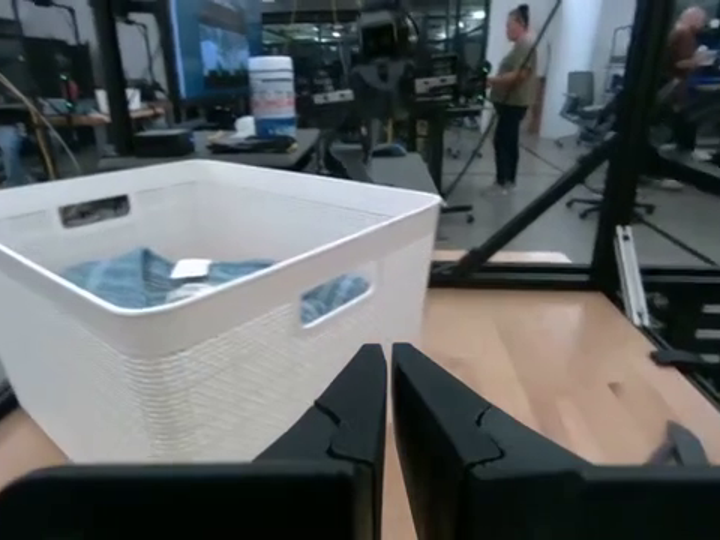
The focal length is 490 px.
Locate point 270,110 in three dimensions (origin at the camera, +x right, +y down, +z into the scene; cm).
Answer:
(-23.4, -41.8, 126.5)

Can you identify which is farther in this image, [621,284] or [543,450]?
[621,284]

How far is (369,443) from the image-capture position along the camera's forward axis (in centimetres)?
6.4

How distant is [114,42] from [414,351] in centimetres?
123.8

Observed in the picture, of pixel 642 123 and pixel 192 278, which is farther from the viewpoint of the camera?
pixel 642 123

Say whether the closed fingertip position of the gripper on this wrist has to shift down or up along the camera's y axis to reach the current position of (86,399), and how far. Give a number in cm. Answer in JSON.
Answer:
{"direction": "down", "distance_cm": 6.6}

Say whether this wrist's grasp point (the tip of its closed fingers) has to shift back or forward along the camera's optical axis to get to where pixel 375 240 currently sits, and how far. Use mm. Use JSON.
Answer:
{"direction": "forward", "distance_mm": 240}

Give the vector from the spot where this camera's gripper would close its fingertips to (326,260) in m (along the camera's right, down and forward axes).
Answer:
(-0.027, -0.026, 0.198)

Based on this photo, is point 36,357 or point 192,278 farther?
point 192,278

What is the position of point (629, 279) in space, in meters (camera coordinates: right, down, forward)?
(0.388, 0.014, 0.716)

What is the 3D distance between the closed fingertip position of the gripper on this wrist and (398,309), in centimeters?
30.8

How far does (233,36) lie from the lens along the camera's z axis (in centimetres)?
128.0

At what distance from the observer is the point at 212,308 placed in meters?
0.242

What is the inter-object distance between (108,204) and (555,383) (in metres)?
0.550

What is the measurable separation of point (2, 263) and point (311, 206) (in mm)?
288

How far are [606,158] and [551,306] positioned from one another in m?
0.231

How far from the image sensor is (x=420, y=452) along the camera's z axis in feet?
0.266

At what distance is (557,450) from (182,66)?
112.7cm

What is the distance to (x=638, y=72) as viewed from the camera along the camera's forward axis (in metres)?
0.683

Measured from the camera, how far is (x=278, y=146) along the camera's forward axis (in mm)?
1194

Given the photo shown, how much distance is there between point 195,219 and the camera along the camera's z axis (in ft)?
2.099

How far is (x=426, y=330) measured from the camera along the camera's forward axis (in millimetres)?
659

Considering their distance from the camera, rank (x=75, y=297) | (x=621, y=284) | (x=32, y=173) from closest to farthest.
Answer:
1. (x=75, y=297)
2. (x=621, y=284)
3. (x=32, y=173)

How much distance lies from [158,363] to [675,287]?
805 mm

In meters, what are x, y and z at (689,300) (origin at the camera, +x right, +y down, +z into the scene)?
(0.515, 0.048, 0.778)

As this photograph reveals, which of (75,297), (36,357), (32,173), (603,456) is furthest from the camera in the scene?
(32,173)

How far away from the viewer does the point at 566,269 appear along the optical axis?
0.825 meters
